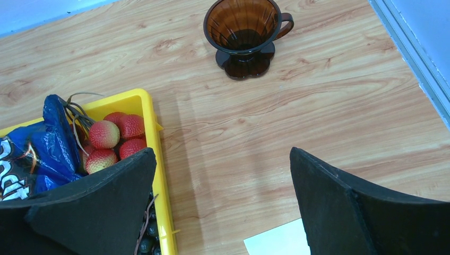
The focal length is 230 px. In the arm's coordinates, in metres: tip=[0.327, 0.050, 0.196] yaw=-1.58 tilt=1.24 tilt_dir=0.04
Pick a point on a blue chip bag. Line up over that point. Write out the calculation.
Blue chip bag: at (40, 156)
Where the gripper would land: (239, 184)
Offset right in the image ≈ -0.242 m
Offset up in the image ≈ 0.029 m
Image right, in the arm's axes = (cos(yaw), sin(yaw)) = (cos(-1.58), sin(-1.58)) = (-0.009, -1.000)
Image up, in the arm's axes = (-sin(yaw), cos(yaw)) = (1.000, -0.009)
Move = offset right × image right + offset up × image up = -0.242 × (-0.009, -1.000) + 0.029 × (1.000, -0.009) = (0.031, 0.242) m
Target = tip + move = (0.327, 0.050) + (0.031, 0.242) = (0.358, 0.292) m
Distance to move = √(0.031² + 0.242²) = 0.244 m
Lined up already (within 0.02 m)? 0.244 ≥ 0.02, so no
